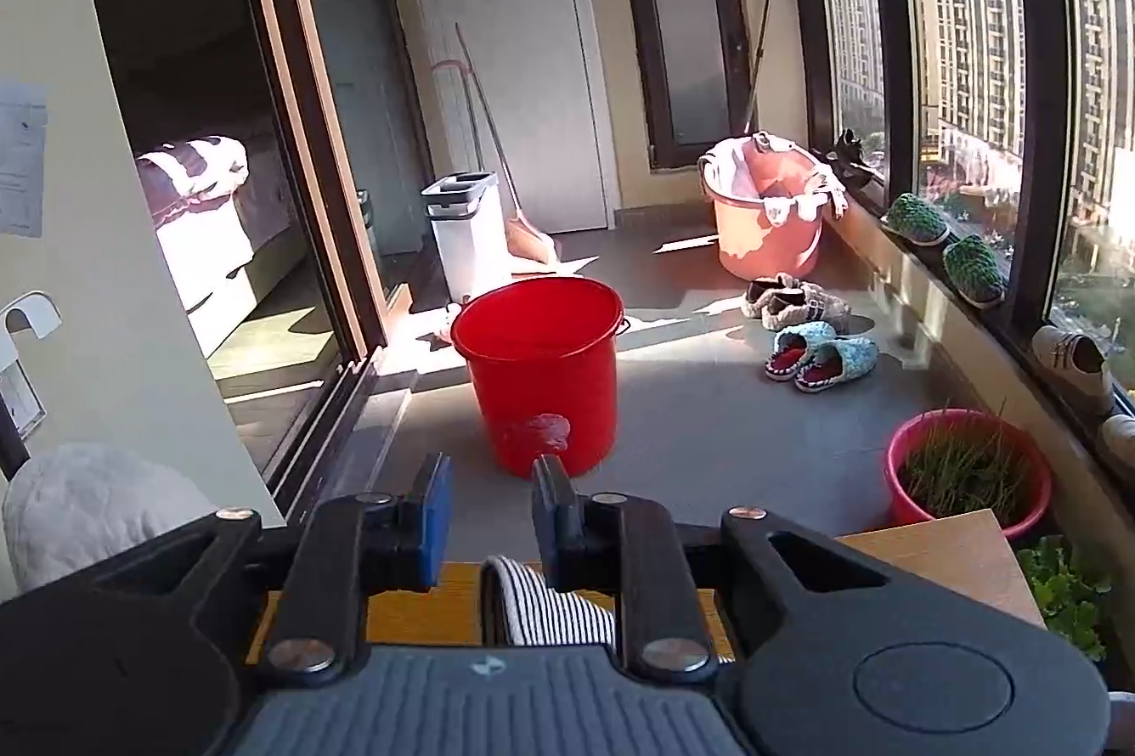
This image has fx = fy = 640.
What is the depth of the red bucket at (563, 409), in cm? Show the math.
Actual size ≈ 27.5 cm
Opposite edges: (471, 377), (615, 377)
Size in the image = 615 - 471 = 144 px
Distance from the camera = focal length × actual size / size in the image = 640 × 27.5 / 144 = 122.2 cm
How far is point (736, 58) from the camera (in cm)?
211.5
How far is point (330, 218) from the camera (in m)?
1.612
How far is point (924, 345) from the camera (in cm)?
132.6
